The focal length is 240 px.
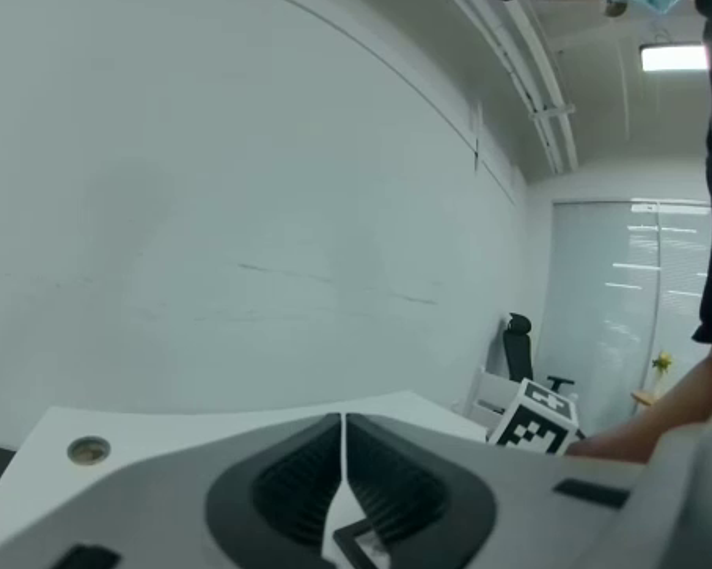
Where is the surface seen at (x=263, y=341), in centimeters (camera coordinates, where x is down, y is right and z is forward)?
(17.5, -28.4, 68.2)

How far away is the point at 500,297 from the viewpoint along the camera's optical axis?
1.840 m

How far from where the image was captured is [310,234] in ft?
2.498

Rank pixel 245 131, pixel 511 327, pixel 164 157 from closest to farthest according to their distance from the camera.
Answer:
pixel 164 157, pixel 245 131, pixel 511 327

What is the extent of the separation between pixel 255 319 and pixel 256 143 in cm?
53.1

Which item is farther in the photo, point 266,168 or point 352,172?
point 352,172

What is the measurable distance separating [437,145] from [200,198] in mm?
1187

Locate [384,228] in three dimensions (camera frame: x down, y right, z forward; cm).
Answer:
(-23.0, 11.6, 96.0)

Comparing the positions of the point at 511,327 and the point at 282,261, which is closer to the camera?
the point at 282,261

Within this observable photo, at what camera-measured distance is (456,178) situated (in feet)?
4.249

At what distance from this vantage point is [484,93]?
5.409 feet

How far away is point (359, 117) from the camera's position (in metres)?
0.847

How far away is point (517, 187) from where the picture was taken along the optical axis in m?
2.081

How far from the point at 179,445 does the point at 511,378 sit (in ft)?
7.008

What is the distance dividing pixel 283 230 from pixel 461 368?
145.2 centimetres

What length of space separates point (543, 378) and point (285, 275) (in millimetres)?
2571

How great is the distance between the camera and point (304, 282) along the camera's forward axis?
758 millimetres

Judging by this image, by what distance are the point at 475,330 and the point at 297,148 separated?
1.559m

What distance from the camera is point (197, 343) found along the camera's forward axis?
561 millimetres

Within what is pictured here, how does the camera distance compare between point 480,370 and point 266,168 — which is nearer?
point 266,168

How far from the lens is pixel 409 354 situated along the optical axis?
112.2 centimetres

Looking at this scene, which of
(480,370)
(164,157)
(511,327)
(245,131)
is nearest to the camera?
(164,157)

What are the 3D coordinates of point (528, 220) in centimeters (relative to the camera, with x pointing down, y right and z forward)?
(-71.2, 188.4, 225.3)
